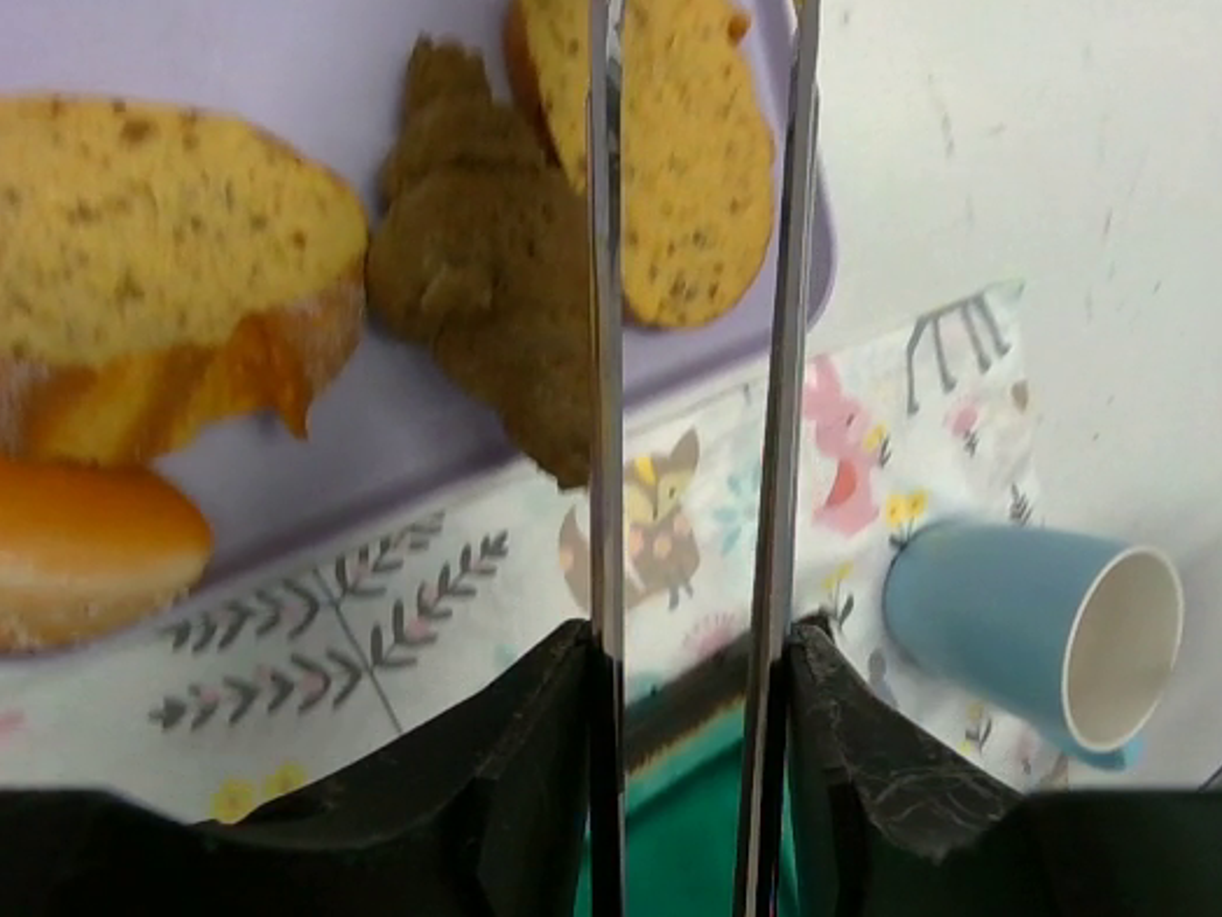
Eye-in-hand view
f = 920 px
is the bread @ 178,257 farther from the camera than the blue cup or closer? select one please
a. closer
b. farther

a

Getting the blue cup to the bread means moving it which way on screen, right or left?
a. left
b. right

a

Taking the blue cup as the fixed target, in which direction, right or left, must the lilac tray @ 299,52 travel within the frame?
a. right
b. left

a

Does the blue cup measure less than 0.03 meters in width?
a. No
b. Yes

a

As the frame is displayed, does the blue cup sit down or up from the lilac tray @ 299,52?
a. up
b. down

b

